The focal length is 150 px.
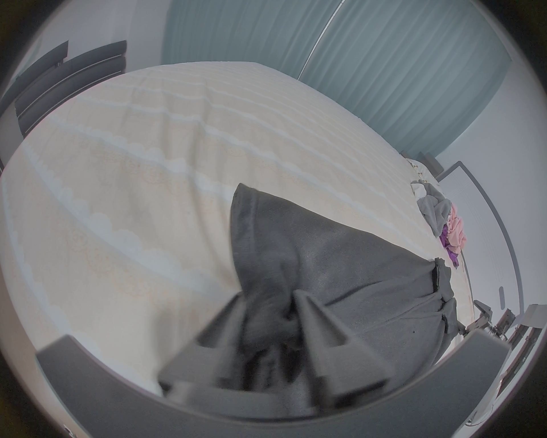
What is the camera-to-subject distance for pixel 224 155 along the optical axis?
143mm

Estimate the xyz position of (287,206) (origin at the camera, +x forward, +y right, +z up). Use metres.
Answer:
(0.148, 0.015, 0.013)

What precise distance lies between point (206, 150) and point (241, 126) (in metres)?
0.078

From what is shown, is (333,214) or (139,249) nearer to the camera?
(139,249)

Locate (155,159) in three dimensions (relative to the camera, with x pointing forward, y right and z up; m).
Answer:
(0.106, -0.106, 0.054)

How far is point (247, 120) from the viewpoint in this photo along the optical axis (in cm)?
19.4

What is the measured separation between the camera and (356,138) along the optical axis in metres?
0.413

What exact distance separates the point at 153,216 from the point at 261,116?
225 mm

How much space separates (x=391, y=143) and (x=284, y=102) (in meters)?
1.602

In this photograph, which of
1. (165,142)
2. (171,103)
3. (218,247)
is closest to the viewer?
(218,247)

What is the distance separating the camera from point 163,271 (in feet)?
0.248

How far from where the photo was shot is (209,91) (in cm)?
21.3

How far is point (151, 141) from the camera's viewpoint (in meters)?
0.112

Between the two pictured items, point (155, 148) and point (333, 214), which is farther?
point (333, 214)

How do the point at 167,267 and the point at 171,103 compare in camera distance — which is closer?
the point at 167,267

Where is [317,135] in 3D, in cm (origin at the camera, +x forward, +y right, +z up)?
(26.8, 8.9, 16.9)

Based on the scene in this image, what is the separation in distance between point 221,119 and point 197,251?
0.582 ft

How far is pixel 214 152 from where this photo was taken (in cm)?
13.9

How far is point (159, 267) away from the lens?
0.075 metres

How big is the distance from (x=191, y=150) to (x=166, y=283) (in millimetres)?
121

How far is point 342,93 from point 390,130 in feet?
2.035

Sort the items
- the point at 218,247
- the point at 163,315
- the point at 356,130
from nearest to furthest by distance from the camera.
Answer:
the point at 163,315, the point at 218,247, the point at 356,130

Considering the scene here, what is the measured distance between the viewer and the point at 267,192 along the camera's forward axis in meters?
0.140
